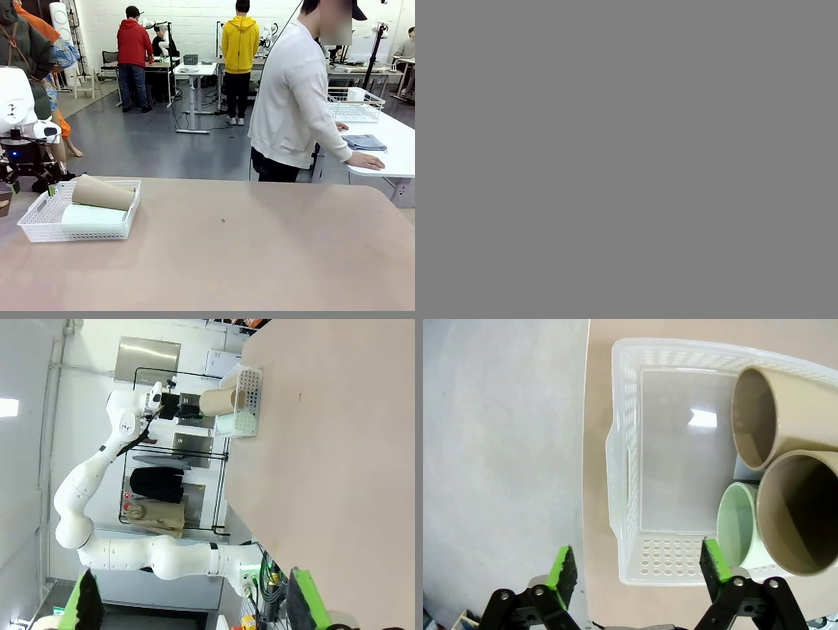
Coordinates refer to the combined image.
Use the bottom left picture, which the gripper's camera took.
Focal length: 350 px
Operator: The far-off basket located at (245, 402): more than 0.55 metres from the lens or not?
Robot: Yes.
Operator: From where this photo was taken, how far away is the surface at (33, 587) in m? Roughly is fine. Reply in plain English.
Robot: The surface at (33, 587) lies at roughly 3.9 metres from the camera.
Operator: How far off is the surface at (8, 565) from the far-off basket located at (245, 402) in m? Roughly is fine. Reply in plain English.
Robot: Going straight from the far-off basket located at (245, 402) to the surface at (8, 565) covers 3.3 metres.
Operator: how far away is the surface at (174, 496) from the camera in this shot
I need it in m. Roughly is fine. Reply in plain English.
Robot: Looking through the camera, the surface at (174, 496) is about 4.3 metres away.
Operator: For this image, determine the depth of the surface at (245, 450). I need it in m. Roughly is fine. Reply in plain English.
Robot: The surface at (245, 450) is at a depth of 1.1 metres.
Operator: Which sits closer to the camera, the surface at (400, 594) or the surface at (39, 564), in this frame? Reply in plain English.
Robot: The nearer to the camera, of the surface at (400, 594) and the surface at (39, 564), is the surface at (400, 594).
